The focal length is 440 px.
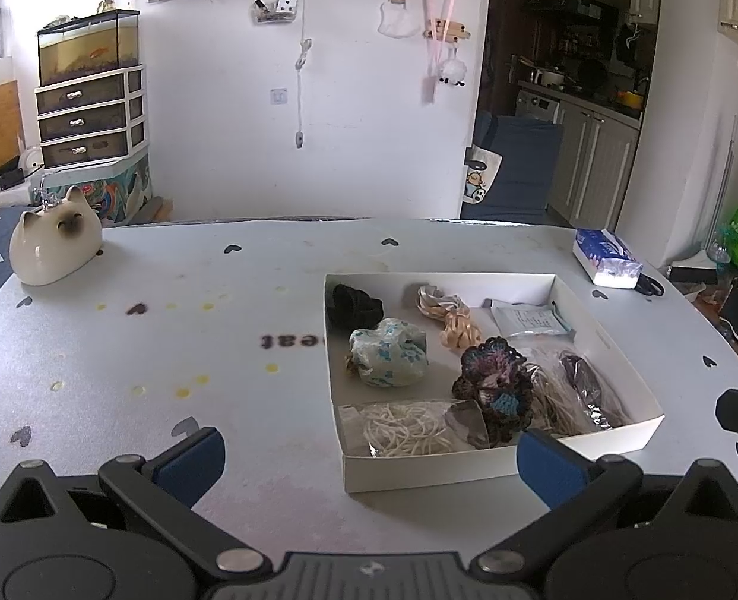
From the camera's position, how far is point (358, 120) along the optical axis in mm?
1437

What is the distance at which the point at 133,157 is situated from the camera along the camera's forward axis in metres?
1.236

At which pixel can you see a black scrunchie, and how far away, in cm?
(351, 305), 51.0 cm

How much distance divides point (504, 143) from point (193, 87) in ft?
3.751

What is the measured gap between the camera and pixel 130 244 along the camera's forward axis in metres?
0.690

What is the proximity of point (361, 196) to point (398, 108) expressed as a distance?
0.351 m

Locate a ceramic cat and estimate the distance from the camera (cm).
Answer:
(54, 245), 55.9 cm

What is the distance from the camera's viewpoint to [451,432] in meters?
0.365

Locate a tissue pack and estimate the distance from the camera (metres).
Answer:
(606, 257), 0.637 metres

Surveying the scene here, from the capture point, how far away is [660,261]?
1787 mm

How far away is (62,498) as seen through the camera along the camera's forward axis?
6.6 centimetres

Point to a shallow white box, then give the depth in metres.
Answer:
(598, 335), 0.479 metres

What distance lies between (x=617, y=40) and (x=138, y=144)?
307.2 centimetres

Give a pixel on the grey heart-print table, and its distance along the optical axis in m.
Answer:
(133,359), 0.456 m

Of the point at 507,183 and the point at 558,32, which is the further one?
the point at 558,32

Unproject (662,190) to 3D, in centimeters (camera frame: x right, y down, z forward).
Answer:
(139.7, -54.5, 174.3)

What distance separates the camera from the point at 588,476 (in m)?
0.087

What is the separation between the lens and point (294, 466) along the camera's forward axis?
14.09 inches

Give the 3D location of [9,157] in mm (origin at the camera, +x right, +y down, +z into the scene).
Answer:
(-1295, -545, 1151)

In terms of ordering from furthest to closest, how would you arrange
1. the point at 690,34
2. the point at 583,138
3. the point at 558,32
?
the point at 558,32
the point at 583,138
the point at 690,34

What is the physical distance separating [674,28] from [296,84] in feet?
5.812

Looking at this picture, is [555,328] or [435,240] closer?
[555,328]
